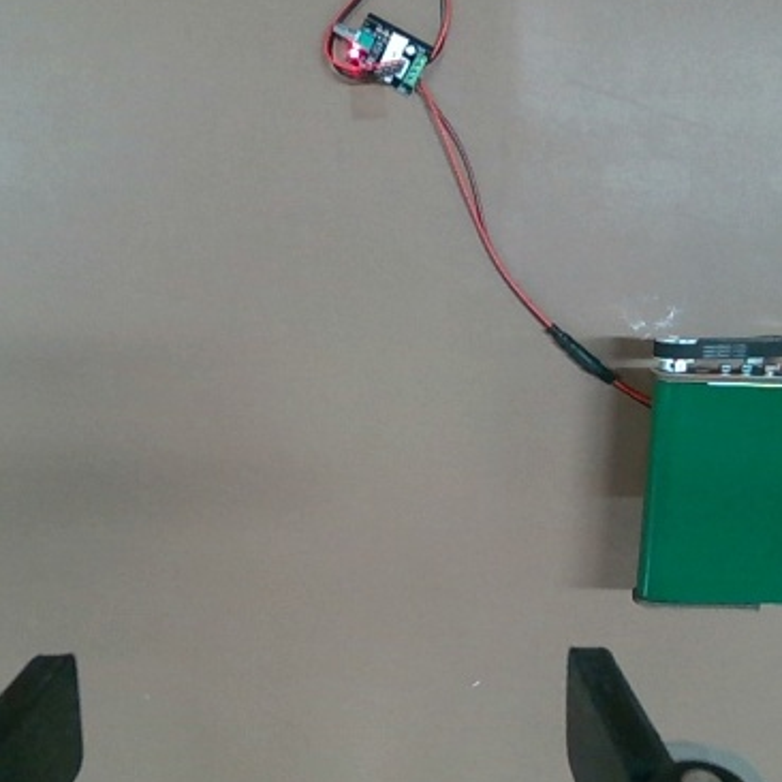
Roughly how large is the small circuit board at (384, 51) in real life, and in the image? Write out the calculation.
Physical size ≈ 6.4 cm
Opposite edges: (337, 26), (422, 72)
Size in pixels = √((422 - 337)² + (72 - 26)²) = 97 px
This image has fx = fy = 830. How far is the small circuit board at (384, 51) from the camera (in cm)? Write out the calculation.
Distance = focal length · physical size / size in pixels = 830 · 6.4 / 97 = 54.8 cm
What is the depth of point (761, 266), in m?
0.58
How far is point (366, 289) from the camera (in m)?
0.58
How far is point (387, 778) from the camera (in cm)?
64.4
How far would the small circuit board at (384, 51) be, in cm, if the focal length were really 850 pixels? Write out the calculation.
Distance = focal length · physical size / size in pixels = 850 · 6.4 / 97 = 56.1 cm
